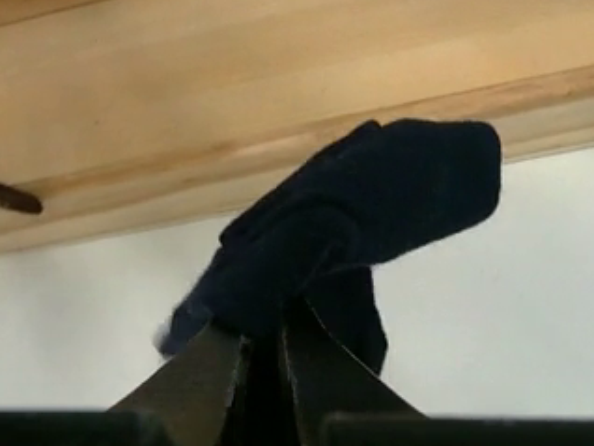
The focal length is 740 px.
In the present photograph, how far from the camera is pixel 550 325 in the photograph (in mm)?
365

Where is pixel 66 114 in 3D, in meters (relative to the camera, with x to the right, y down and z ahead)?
(-0.163, -0.076, 0.511)

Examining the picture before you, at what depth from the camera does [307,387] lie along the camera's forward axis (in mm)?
89

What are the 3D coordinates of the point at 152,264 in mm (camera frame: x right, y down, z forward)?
(-86, 24, 435)

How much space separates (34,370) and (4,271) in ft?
0.250

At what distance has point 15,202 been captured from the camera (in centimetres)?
40.6

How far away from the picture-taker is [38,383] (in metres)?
0.411

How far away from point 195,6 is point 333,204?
44.5 cm

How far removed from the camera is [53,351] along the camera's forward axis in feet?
1.378

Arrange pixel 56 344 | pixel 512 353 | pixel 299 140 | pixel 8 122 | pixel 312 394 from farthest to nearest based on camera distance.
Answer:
1. pixel 8 122
2. pixel 56 344
3. pixel 299 140
4. pixel 512 353
5. pixel 312 394

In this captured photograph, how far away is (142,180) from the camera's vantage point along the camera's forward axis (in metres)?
0.407

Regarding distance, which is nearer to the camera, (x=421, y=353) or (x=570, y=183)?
(x=421, y=353)

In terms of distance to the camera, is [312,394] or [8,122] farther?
[8,122]

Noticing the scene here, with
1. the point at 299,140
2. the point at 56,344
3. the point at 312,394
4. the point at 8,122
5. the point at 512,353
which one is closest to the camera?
the point at 312,394

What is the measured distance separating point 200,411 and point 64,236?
0.393 meters

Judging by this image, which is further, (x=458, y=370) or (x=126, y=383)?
(x=126, y=383)

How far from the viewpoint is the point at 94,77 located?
525 millimetres

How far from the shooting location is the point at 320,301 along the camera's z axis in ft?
0.442

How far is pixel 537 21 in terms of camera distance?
45.9cm

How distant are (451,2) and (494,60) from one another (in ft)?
0.194

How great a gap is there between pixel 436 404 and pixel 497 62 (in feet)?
0.707

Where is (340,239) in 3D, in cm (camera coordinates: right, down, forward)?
(0.8, 0.3, 12.9)

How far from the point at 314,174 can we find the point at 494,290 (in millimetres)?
266
